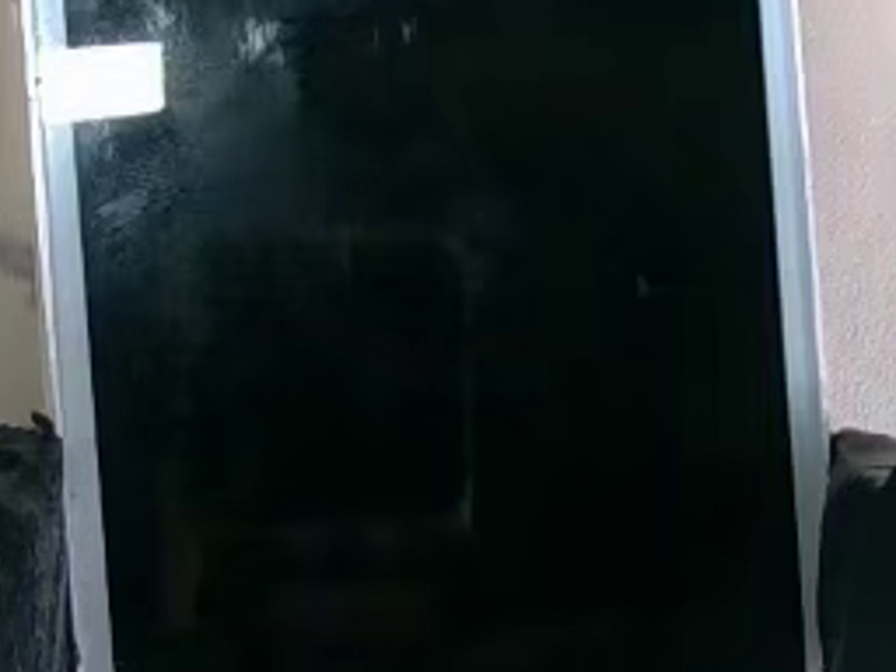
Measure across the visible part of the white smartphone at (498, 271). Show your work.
Physical size ≈ 5.2 cm
Endpoints: (46, 304), (811, 249)
Apparent size = √((811 - 46)² + (304 - 249)²) = 767 px
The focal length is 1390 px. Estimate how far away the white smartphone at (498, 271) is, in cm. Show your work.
Distance from the camera = focal length × physical size / apparent size = 1390 × 5.2 / 767 = 9.4 cm
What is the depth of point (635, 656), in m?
0.093
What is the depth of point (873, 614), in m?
0.087
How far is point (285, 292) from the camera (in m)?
0.093
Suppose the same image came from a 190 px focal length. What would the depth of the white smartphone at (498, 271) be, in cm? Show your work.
Distance from the camera = focal length × physical size / apparent size = 190 × 5.2 / 767 = 1.3 cm
